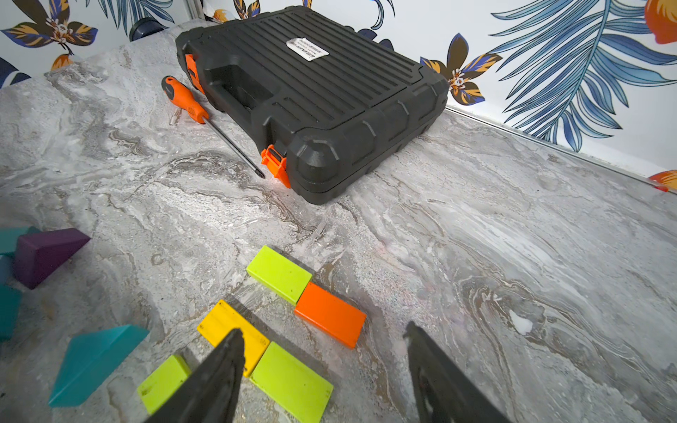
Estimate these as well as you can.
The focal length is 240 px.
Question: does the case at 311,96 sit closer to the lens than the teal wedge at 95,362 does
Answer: Nope.

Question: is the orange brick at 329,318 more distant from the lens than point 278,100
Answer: Nope.

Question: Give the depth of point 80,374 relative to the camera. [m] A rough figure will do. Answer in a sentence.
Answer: The z-distance from the camera to point 80,374 is 0.17 meters.

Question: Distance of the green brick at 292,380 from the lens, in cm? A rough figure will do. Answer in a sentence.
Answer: Seen from the camera, the green brick at 292,380 lies at a depth of 19 centimeters.

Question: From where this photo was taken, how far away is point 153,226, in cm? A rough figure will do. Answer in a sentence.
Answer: Point 153,226 lies at roughly 27 centimeters from the camera.

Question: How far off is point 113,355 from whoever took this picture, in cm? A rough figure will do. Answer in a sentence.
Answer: The z-distance from the camera to point 113,355 is 19 centimeters.

